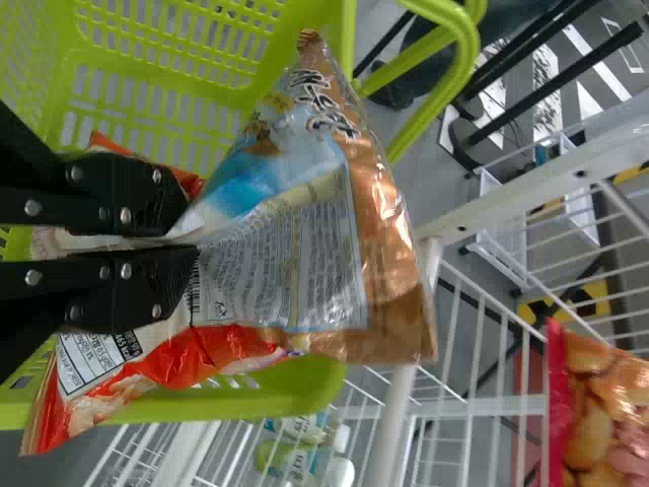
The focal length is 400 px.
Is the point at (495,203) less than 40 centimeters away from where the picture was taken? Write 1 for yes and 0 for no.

1

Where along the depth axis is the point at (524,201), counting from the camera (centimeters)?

about 22.1 centimeters

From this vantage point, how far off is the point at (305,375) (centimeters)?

about 25.0 centimeters

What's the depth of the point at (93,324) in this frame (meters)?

about 0.108 meters

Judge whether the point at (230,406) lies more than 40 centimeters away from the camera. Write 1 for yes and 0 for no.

0

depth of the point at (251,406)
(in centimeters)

about 22.7 centimeters

